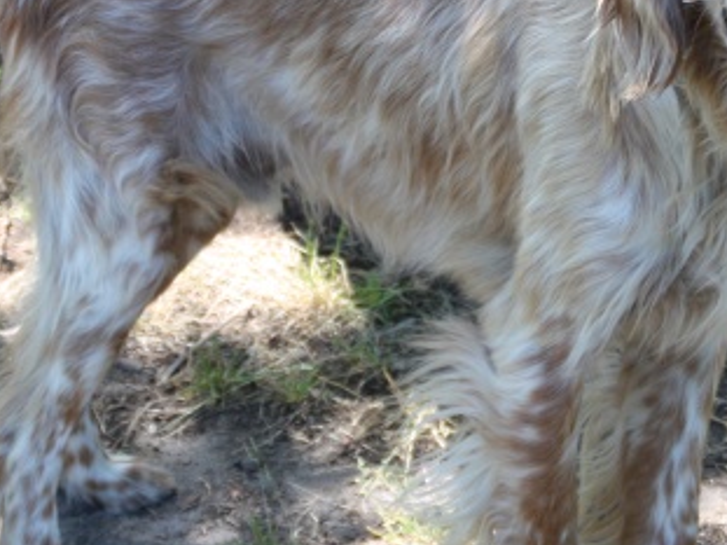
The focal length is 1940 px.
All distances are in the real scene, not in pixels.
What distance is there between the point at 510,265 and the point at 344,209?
0.49 metres

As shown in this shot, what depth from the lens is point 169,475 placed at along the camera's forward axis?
14.9 feet

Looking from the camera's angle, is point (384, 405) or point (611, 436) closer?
point (611, 436)

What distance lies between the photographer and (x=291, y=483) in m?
4.52

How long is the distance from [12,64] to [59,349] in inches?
24.2

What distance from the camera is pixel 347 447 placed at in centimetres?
462

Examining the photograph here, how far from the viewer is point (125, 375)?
4.91 m

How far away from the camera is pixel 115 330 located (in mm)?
4070

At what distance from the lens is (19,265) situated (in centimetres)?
513

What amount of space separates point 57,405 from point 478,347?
905 mm

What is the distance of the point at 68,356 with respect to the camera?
4058mm

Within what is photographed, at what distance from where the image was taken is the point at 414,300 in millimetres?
4948

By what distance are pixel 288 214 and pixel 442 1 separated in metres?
1.50

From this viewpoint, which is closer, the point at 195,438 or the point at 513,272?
the point at 513,272

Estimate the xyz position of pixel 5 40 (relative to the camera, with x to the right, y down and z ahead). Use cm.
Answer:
(-76, -49, 413)

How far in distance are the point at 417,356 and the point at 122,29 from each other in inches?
49.6

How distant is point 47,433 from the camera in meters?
4.04

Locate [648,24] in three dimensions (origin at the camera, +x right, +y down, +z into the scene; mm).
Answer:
(487, -423, 3284)

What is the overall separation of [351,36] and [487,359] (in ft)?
2.36

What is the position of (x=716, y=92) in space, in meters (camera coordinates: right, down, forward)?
(0.62, -0.32, 3.39)
